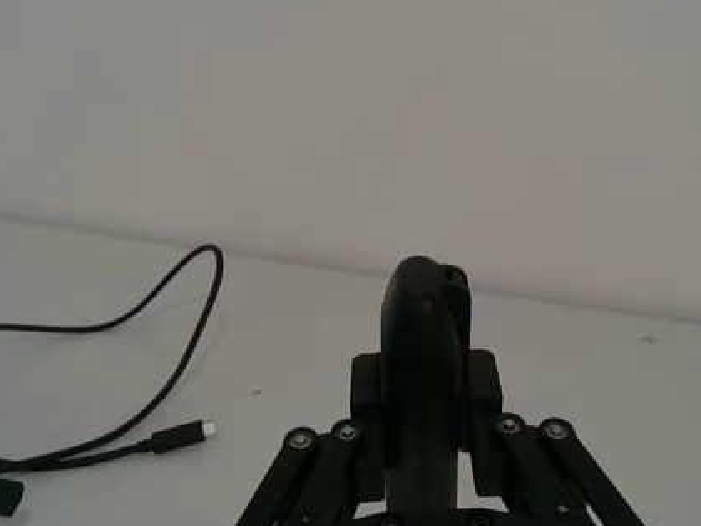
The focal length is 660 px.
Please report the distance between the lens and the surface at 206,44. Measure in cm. 46.8 cm
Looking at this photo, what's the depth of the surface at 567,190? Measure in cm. 45.2 cm
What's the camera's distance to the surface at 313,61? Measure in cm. 45.0 cm
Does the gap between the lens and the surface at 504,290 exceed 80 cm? no
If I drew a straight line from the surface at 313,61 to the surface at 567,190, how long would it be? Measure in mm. 198 mm
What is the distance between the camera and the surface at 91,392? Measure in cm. 37.7 cm
